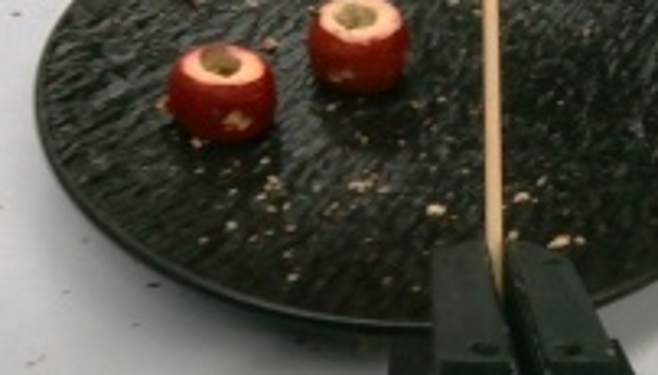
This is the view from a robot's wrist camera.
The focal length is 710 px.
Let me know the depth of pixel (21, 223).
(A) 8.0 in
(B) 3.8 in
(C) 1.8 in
(A)
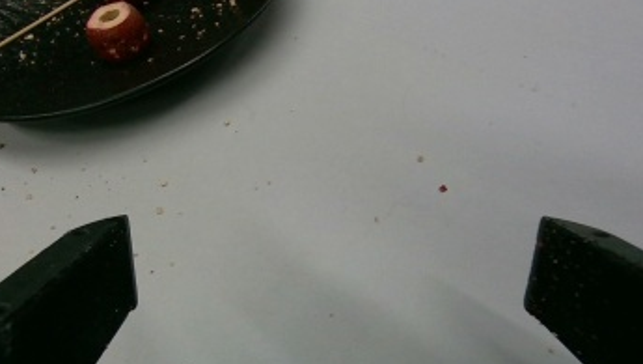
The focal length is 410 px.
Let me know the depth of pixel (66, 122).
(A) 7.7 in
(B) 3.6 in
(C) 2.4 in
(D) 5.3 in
(A)
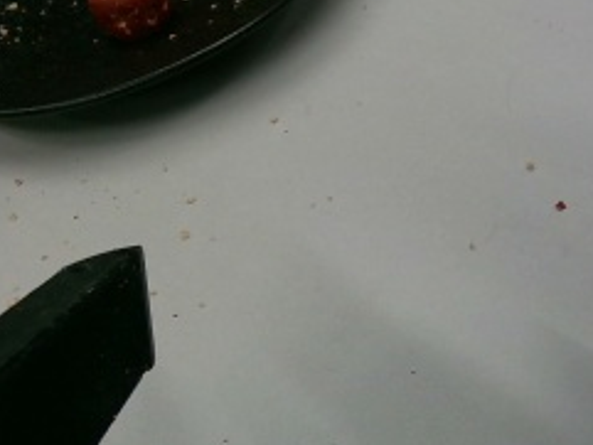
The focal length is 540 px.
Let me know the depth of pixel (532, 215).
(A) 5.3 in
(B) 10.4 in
(A)
